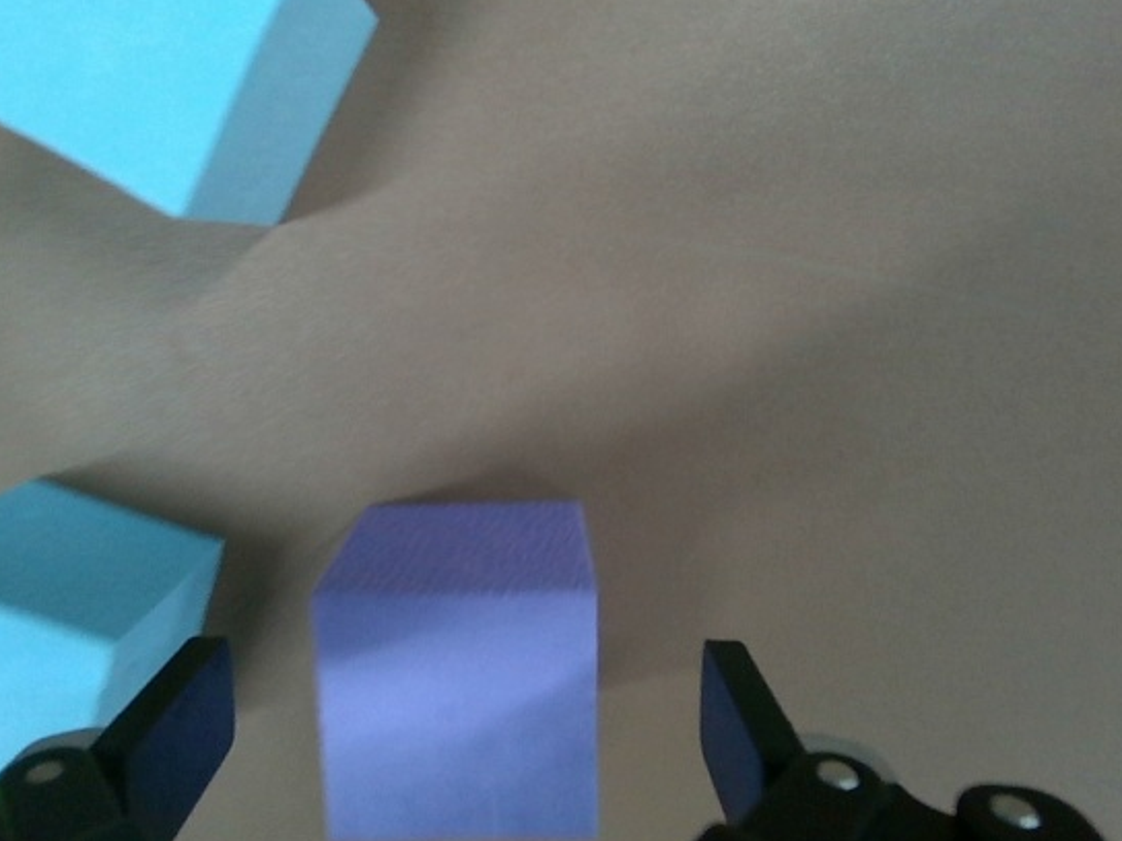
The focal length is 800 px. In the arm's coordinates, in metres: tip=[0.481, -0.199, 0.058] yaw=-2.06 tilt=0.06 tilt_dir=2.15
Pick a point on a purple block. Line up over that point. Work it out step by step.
Purple block: at (452, 611)
Where the gripper would land: (467, 676)
Offset right in the picture ≈ -0.002 m
Offset up in the picture ≈ 0.015 m
Picture right, in the arm's axes = (cos(yaw), sin(yaw)) = (cos(-2.06), sin(-2.06)) = (-0.470, -0.883)
Picture up, in the arm's axes = (-sin(yaw), cos(yaw)) = (0.883, -0.470)
Move = offset right × picture right + offset up × picture up = -0.002 × (-0.470, -0.883) + 0.015 × (0.883, -0.470) = (0.014, -0.005) m
Target = tip + move = (0.481, -0.199) + (0.014, -0.005) = (0.495, -0.204) m
Length of the move = √(0.014² + (-0.005)²) = 0.015 m
Lined up to begin with (within 0.02 m)? 0.015 < 0.02, so yes
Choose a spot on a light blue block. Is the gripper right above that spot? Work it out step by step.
Light blue block: at (168, 34)
Where the gripper would land: (467, 676)
Offset right in the picture ≈ -0.052 m
Offset up in the picture ≈ 0.130 m
Picture right, in the arm's axes = (cos(yaw), sin(yaw)) = (cos(-2.06), sin(-2.06)) = (-0.470, -0.883)
Picture up, in the arm's axes = (-sin(yaw), cos(yaw)) = (0.883, -0.470)
Move = offset right × picture right + offset up × picture up = -0.052 × (-0.470, -0.883) + 0.130 × (0.883, -0.470) = (0.139, -0.015) m
Target = tip + move = (0.481, -0.199) + (0.139, -0.015) = (0.620, -0.214) m
Length of the move = √(0.139² + (-0.015)²) = 0.140 m
Lined up (within 0.02 m)? 0.140 ≥ 0.02, so no
